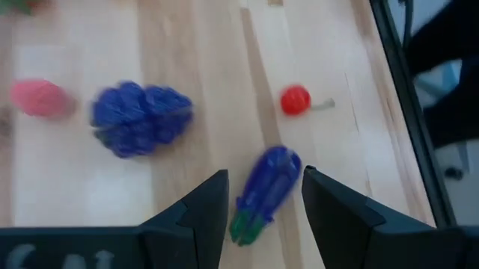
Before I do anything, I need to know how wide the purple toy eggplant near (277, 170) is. about 2.6cm
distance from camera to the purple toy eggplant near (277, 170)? about 16.7cm
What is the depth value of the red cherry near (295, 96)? about 19.4cm
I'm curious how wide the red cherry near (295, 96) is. about 2.4cm
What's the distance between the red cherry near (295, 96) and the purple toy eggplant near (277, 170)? about 6.4cm
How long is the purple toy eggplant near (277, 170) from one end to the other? about 7.4cm
